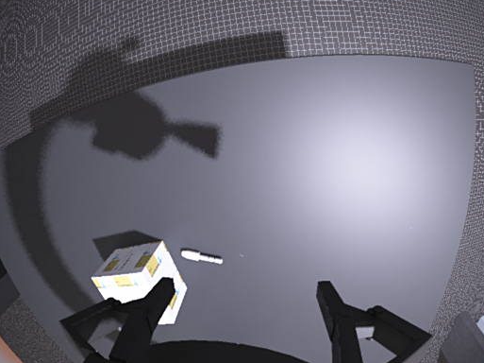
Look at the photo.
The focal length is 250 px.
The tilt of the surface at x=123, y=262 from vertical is 0 deg.
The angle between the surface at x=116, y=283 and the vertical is 90 deg.
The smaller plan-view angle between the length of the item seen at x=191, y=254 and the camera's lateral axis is 10 deg.
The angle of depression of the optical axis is 72 deg.
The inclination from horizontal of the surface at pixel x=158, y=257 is 90 deg.
